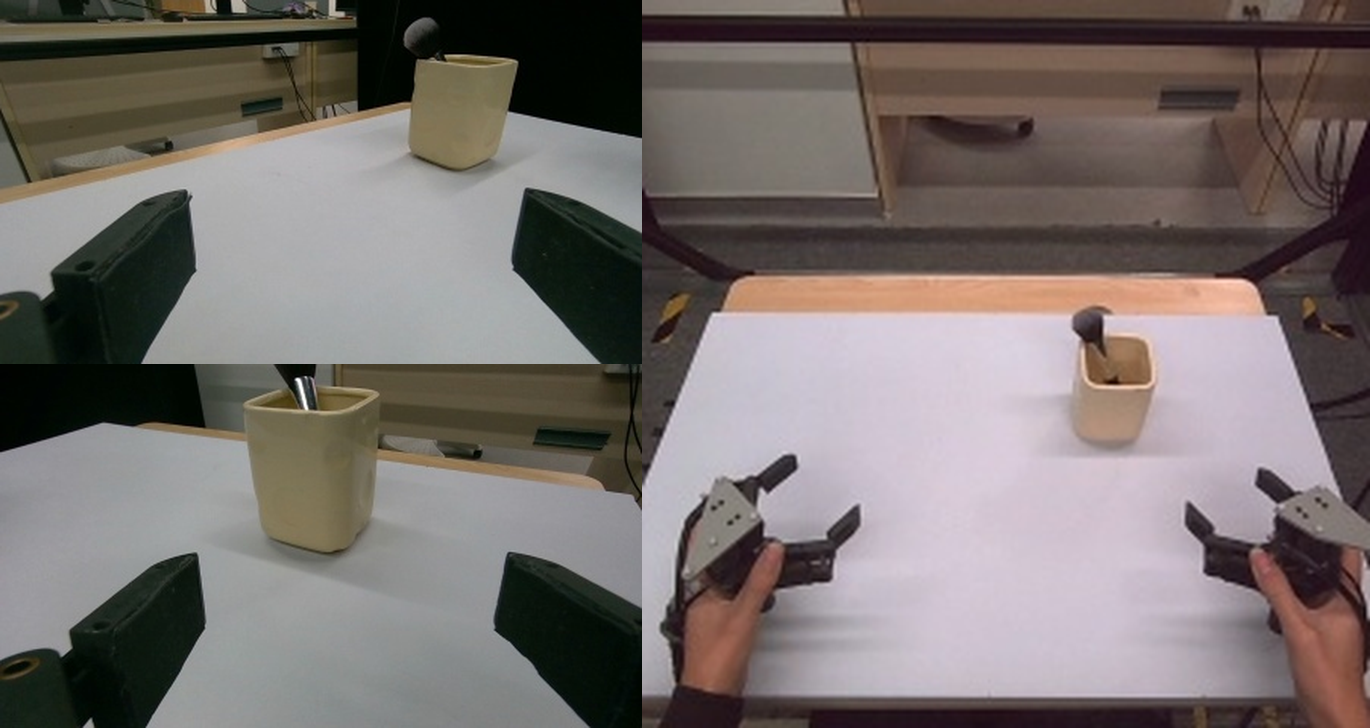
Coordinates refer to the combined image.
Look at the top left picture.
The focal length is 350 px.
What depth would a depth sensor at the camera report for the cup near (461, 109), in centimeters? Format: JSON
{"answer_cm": 34.5}
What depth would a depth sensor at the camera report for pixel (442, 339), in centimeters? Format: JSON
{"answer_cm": 18.5}
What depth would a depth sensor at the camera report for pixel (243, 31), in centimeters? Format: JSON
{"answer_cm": 114.7}
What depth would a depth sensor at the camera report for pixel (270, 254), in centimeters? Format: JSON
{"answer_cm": 25.0}
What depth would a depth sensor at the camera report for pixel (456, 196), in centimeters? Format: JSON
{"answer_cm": 32.6}
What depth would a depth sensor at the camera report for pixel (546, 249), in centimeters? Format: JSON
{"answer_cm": 8.3}
